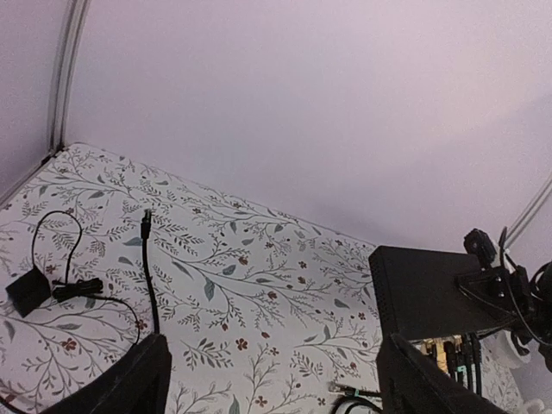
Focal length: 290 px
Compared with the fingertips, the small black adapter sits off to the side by 261 mm left.
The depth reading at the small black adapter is 230 mm.
